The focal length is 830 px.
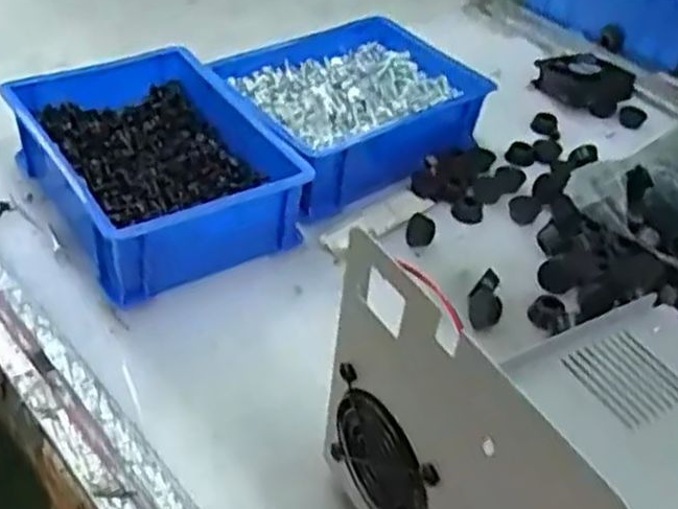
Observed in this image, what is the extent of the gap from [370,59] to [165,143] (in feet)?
0.692

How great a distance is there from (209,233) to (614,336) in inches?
10.49

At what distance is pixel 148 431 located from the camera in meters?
0.465

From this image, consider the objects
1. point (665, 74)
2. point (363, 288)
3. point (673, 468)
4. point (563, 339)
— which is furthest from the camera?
point (665, 74)

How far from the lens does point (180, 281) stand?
55.2cm

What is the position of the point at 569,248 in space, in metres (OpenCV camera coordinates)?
(0.165, -0.005, 0.596)

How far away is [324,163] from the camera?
591 mm

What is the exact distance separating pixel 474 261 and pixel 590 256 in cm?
8.1

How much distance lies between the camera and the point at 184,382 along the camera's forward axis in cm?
50.4

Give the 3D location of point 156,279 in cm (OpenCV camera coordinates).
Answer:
(-11.8, 1.6, 53.6)

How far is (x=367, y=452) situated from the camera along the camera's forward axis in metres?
0.384

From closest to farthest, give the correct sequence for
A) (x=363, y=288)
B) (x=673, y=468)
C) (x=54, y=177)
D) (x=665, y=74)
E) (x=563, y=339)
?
(x=363, y=288) < (x=673, y=468) < (x=563, y=339) < (x=54, y=177) < (x=665, y=74)

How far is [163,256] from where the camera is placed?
526 mm

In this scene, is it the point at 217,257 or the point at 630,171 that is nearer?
the point at 217,257

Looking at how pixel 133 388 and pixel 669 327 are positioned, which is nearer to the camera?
pixel 133 388

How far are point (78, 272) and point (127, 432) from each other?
0.136 meters

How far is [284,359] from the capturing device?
1.726 ft

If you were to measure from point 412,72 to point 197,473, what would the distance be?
40.8cm

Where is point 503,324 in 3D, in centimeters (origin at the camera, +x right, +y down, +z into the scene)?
(10.7, 4.6, 54.6)

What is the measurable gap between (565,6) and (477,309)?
0.509 m

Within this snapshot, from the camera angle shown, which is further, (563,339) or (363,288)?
(563,339)

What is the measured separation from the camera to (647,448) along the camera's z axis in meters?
0.465

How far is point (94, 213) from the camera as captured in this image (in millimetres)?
505
